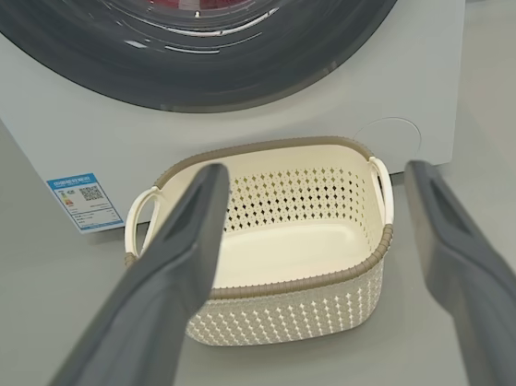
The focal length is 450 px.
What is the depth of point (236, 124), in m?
0.583
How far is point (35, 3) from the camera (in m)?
0.440
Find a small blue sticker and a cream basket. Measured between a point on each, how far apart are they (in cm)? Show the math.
Small blue sticker: at (80, 193), depth ~ 61.3 cm
Cream basket: at (310, 209), depth ~ 64.0 cm
Offset in the image plane ~ 31.5 cm
Depth offset = 64.0 - 61.3 = 2.7 cm
Distance = sqrt(offset in the image plane**2 + depth offset**2) = sqrt(31.5**2 + 2.7**2) = 31.6 cm
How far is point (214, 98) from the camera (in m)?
0.510
